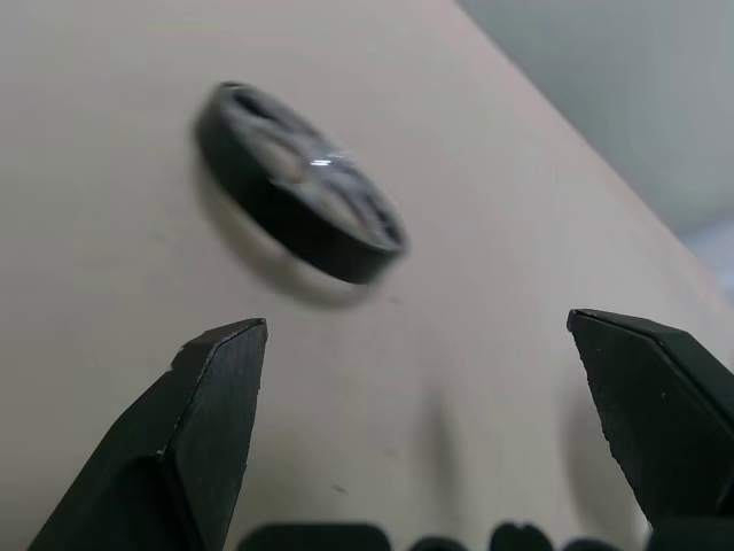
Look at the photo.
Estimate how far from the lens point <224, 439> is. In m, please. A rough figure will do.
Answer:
0.08
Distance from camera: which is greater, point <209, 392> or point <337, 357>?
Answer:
point <337, 357>
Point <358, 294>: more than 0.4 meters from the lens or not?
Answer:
no
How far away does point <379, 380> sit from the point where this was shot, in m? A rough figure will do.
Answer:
0.15
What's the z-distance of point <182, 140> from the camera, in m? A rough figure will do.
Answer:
0.15
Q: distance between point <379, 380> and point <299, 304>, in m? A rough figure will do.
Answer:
0.04
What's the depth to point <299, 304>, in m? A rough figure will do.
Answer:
0.15
